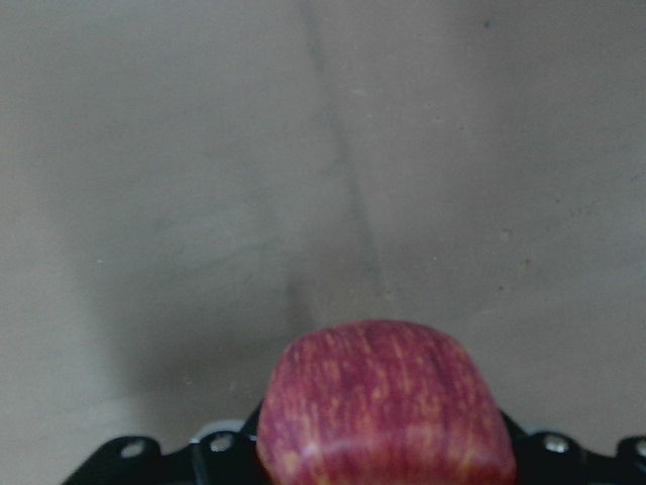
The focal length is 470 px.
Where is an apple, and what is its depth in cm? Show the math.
Pixel: (375, 401)
Edges: (263, 402), (495, 402)
Size in the image = 495 − 263 = 232 px
Physical size ≈ 5.5 cm
Distance from the camera = focal length × physical size / size in the image = 470 × 5.5 / 232 = 11.1 cm
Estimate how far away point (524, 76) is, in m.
0.161
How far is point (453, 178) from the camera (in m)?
0.166
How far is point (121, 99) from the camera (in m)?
0.167
